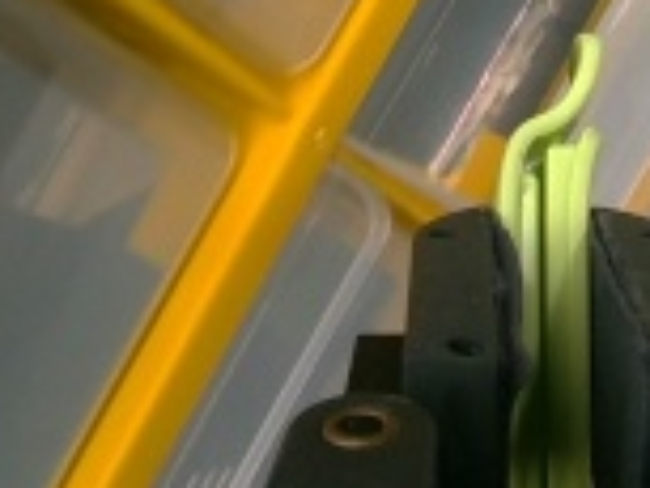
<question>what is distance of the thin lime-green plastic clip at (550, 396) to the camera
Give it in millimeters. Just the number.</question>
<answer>102</answer>
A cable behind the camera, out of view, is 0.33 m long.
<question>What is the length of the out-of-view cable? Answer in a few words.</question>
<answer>0.33 m</answer>
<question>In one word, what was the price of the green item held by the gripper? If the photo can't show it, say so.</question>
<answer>Unknown</answer>
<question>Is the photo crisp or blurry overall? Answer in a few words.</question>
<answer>Blurry overall</answer>
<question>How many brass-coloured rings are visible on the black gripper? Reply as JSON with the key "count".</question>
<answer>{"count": 1}</answer>
